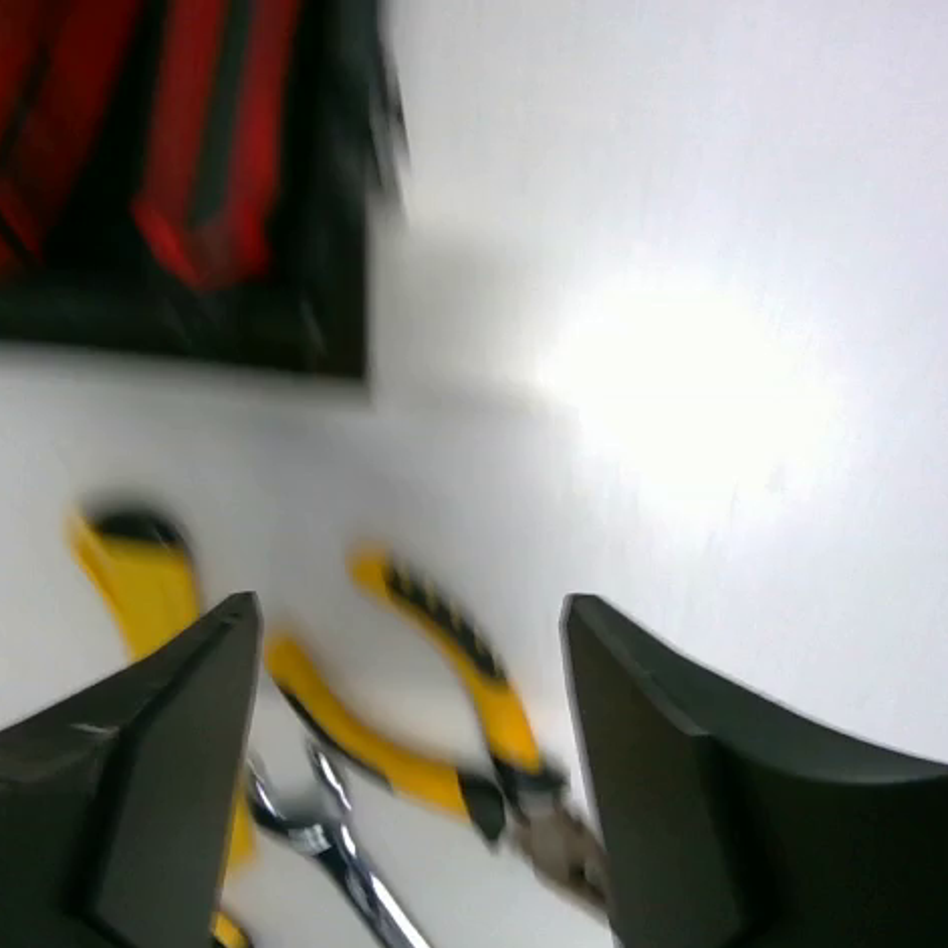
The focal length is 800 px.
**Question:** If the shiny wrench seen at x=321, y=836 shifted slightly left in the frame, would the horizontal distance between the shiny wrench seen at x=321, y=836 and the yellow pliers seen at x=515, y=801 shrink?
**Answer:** no

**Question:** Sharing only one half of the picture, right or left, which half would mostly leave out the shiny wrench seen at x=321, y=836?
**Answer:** right

